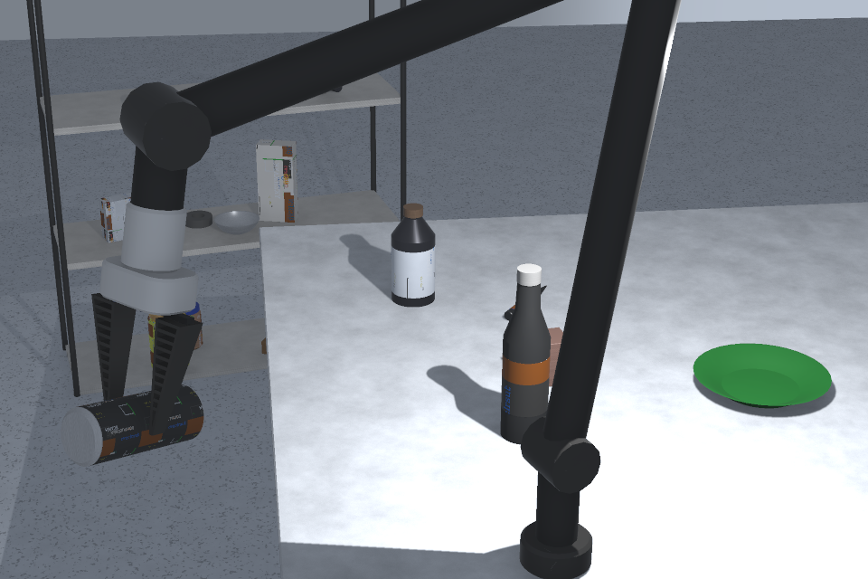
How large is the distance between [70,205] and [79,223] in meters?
1.030

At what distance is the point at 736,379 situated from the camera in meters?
2.094

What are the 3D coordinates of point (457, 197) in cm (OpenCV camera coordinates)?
(7.0, -27.7, 459.6)

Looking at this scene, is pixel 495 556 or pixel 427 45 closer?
pixel 427 45

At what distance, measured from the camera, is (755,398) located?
2044 mm

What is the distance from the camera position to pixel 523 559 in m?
1.679

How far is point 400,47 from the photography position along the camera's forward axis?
136.0 cm

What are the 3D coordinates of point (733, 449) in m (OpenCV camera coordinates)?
(0.380, 0.202, 1.928)

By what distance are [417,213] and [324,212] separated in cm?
134.3

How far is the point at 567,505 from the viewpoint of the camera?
1.642 metres

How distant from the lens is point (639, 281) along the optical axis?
94.76 inches

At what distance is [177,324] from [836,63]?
507.9cm

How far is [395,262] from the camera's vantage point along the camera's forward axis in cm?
229.7

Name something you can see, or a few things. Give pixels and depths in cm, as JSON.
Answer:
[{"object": "can", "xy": [127, 427], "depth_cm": 134.3}, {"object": "bottle", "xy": [524, 358], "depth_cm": 188.5}]

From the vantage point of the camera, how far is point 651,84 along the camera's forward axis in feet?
4.873

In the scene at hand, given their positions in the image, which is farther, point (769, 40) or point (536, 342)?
point (769, 40)

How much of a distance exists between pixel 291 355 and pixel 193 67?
3.905m

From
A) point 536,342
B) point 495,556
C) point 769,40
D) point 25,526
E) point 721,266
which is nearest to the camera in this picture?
point 495,556
